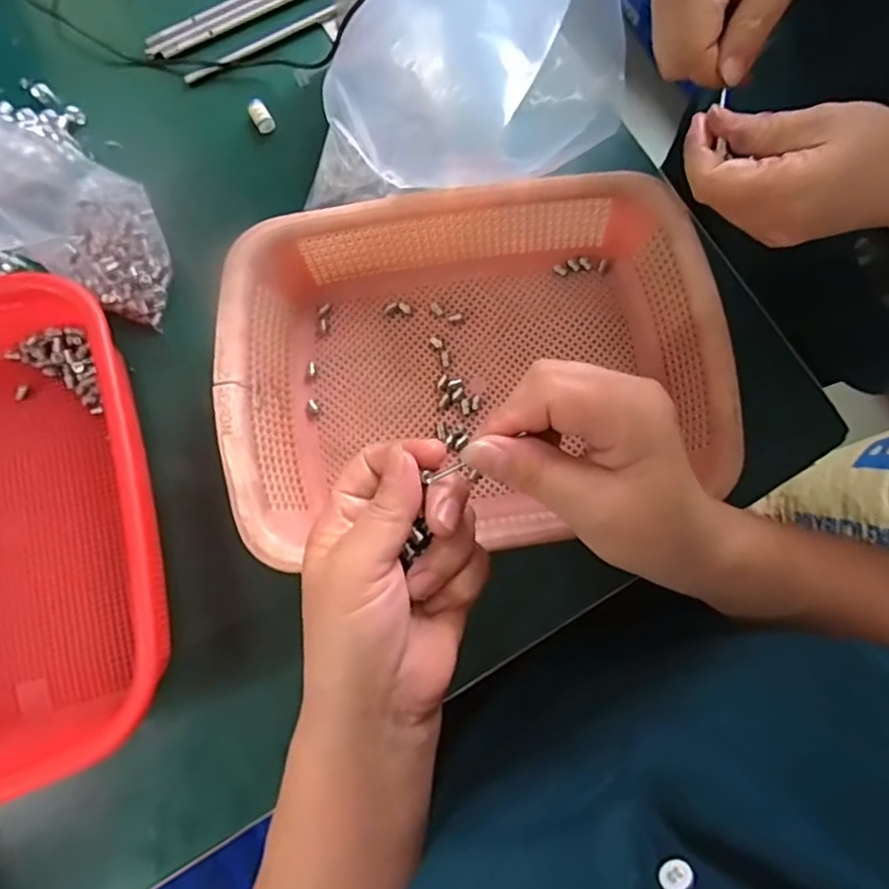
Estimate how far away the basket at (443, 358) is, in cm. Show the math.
Endpoints: (212, 413), (727, 325)
Physical size: about 33.3 cm
Apparent size = sqrt((727 - 212)^2 + (413 - 325)^2) = 522 px
Focal length: about 620 px
Distance = focal length * physical size / apparent size = 620 * 33.3 / 522 = 39.6 cm
